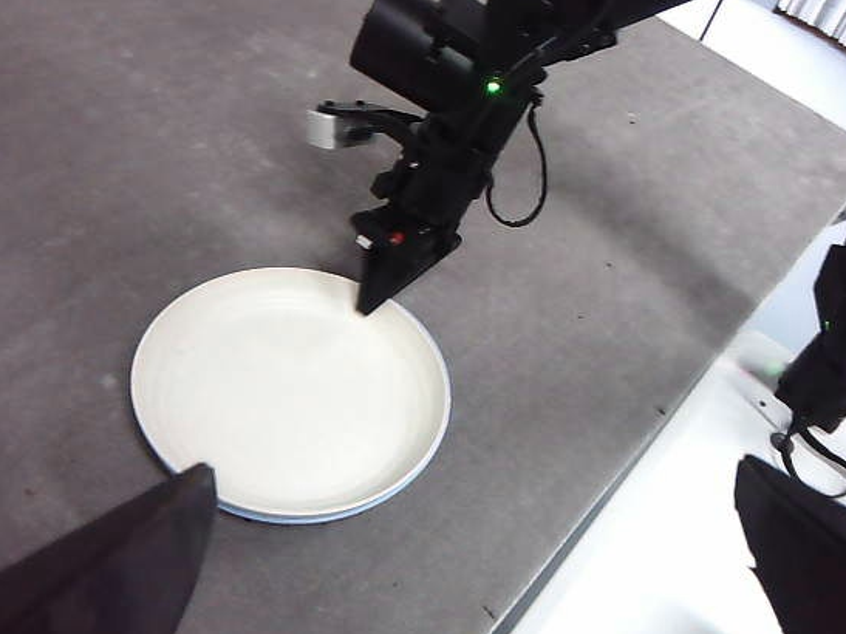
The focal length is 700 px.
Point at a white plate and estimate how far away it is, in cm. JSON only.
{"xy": [314, 402], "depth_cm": 49.4}
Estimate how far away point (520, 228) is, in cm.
67.9
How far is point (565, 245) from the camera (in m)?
0.679
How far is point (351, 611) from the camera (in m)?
0.413
